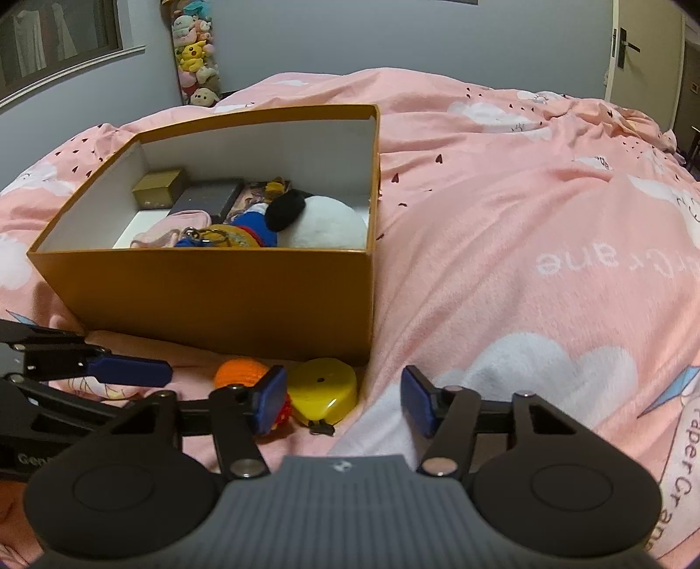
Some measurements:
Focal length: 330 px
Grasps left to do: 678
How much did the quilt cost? Can't tell from the photo
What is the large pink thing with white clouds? A quilt or bed cover
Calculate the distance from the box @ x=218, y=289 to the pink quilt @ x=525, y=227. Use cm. Looks like 20.4 centimetres.
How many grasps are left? 678 grasps
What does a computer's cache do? It keeps often-used data close at hand so it can be reached faster.
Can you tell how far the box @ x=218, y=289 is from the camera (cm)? Looks like 19.0 centimetres.
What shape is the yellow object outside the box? Round
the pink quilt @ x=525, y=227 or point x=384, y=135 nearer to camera It looks like the pink quilt @ x=525, y=227 is nearer.
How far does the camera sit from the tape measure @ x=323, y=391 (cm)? I'd estimate 20.7 centimetres.
